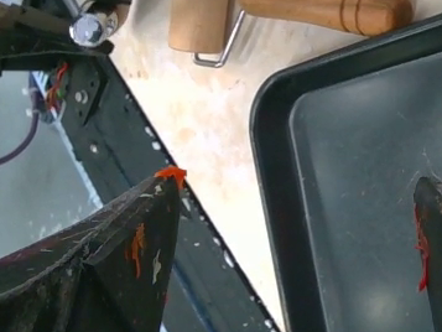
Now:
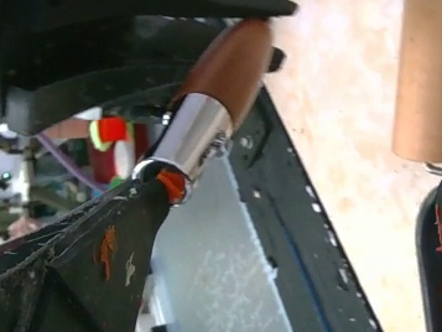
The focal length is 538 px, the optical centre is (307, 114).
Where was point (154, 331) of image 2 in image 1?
out of view
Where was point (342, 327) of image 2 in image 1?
[187, 255]
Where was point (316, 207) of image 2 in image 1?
[156, 145]
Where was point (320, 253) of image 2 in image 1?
[162, 190]
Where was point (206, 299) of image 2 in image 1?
hidden
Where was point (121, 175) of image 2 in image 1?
out of view
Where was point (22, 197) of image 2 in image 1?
out of view
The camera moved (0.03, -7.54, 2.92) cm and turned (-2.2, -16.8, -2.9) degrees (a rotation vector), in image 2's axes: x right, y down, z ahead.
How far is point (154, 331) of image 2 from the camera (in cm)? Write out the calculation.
Same point in image 1: out of view, so can't triangulate
Depth by eye ≈ 84.8 cm
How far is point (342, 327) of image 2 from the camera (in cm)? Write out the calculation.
Same point in image 1: (187, 255)
Lens distortion: small
Corrected for the turn = (187, 255) rotated by (2.2, 16.8, 2.9) degrees = (341, 228)
Shift in y = 228 − 327 = -99 px
Pixels from centre = 228 − 114 = 114 px
Depth = (focal length × move down − pixels from centre × move ahead) / shift = (538 × (-7.54) − 114 × 2.92) / (-99) = (-4056.52 − 332.88) / (-99) = -4389.4 / (-99) = 44.3 cm
